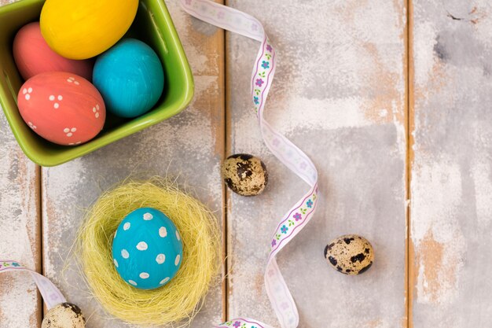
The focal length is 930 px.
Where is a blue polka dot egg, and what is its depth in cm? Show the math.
Location: (147, 248)
Opposite edges: (145, 208), (148, 289)
Size in the image = sqrt((148 - 145)^2 + (289 - 208)^2) = 81 px
Physical size: about 5.3 cm
Distance from the camera = focal length * physical size / size in the image = 930 * 5.3 / 81 = 60.9 cm
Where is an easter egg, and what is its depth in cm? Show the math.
Location: (62, 108)
Opposite edges: (19, 91), (104, 123)
Size in the image = sqrt((104 - 19)^2 + (123 - 91)^2) = 91 px
Physical size: about 5.6 cm
Distance from the camera = focal length * physical size / size in the image = 930 * 5.6 / 91 = 57.2 cm
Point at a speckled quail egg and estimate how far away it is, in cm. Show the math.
Location: (350, 254)
Opposite edges: (324, 251), (373, 257)
Size in the image = sqrt((373 - 324)^2 + (257 - 251)^2) = 49 px
Physical size: about 3.4 cm
Distance from the camera = focal length * physical size / size in the image = 930 * 3.4 / 49 = 64.5 cm
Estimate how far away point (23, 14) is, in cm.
59.6
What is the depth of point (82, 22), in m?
0.572
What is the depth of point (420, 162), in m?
0.678
